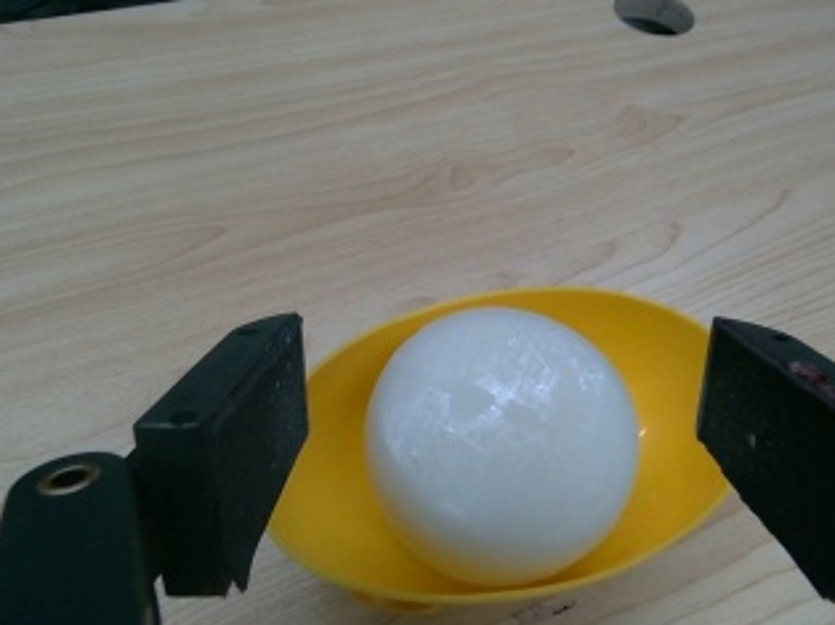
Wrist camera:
**From this vantage point, how far off is the yellow bowl, in m?**
0.141m

**Any idea how wide the white ball is, in m?**
0.062m

**Checking: how far is the white ball from my camera right now, in m?**
0.130m

